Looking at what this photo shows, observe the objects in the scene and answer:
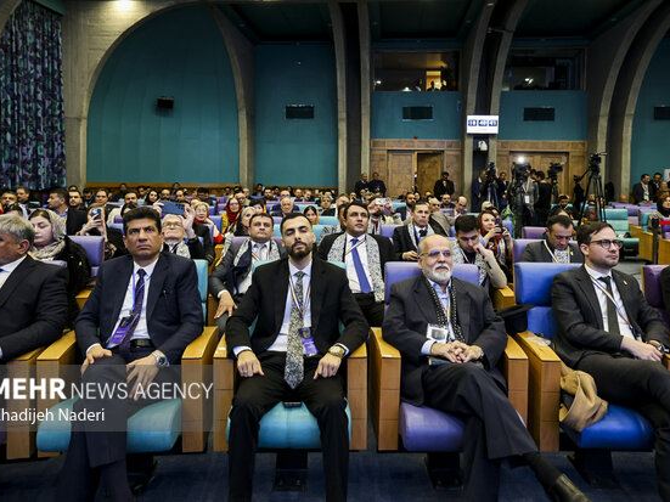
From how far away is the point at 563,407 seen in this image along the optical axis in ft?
7.21

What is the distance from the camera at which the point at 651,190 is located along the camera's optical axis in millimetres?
12407

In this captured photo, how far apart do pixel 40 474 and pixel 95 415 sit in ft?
2.22

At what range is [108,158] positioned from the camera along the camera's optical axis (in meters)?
12.6

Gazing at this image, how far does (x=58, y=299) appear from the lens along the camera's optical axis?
239 cm

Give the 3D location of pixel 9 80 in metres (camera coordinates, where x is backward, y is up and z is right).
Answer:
(-9.47, 3.26, -6.24)

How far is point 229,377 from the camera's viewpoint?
222 cm

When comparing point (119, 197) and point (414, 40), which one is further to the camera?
point (414, 40)

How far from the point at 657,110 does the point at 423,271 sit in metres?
14.2

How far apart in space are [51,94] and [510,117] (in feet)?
37.1

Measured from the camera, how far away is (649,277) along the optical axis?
2.84 meters

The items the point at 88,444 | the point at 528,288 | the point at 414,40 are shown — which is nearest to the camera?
the point at 88,444

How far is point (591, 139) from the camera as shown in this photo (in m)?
13.5

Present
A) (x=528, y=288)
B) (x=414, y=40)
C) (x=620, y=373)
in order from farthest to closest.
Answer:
(x=414, y=40) → (x=528, y=288) → (x=620, y=373)

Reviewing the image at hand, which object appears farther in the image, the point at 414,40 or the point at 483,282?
the point at 414,40

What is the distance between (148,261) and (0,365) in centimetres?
76

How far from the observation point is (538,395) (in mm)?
2255

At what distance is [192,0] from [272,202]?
4655 millimetres

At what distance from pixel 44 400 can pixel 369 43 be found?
1152 cm

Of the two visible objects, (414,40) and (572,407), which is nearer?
(572,407)

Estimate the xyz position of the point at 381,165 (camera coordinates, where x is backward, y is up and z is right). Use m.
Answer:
(-13.99, 2.38, 1.29)

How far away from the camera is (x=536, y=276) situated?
2.79 m

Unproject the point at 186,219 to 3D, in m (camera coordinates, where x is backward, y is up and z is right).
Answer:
(-4.04, 0.26, -1.20)
